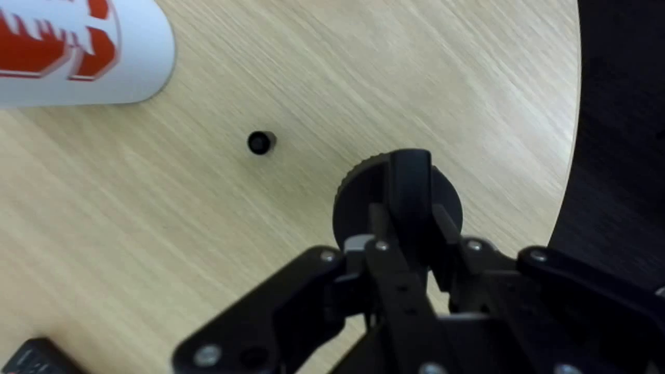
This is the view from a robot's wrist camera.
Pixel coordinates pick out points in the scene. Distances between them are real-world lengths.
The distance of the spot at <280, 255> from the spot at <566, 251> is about 1029 mm.
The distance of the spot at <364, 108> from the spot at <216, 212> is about 154 mm.
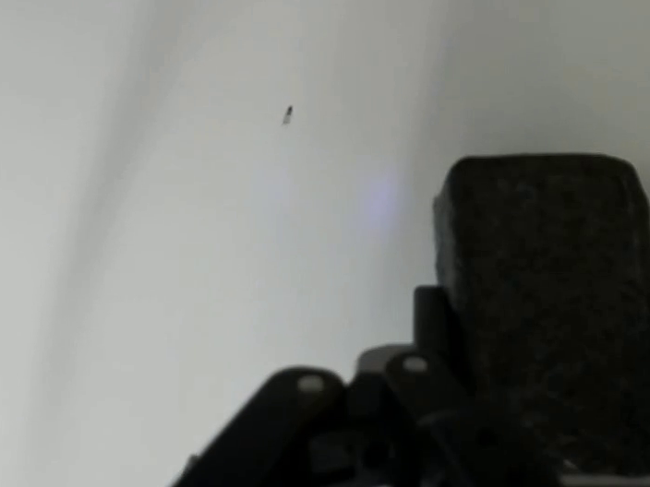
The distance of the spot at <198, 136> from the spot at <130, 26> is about 42 mm.
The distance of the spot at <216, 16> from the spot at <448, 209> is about 117 mm.
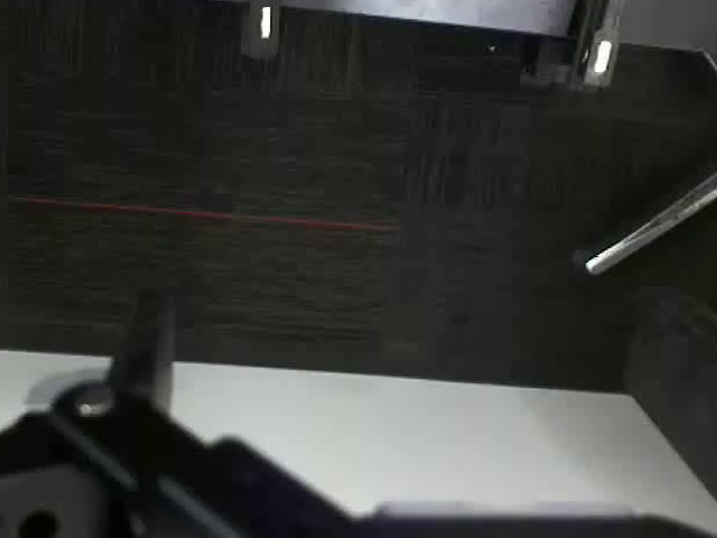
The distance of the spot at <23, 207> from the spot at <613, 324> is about 953 mm.
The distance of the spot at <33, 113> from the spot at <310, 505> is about 1267 mm.
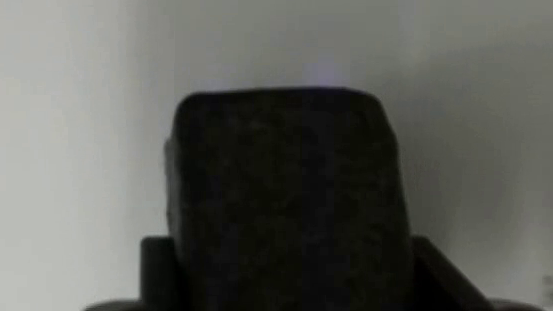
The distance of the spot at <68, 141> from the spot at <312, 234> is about 101 mm.
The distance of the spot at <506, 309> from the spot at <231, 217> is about 52 mm.
